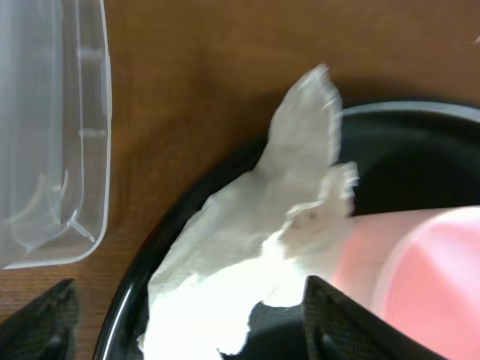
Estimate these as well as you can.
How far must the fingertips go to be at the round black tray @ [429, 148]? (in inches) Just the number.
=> 7.8
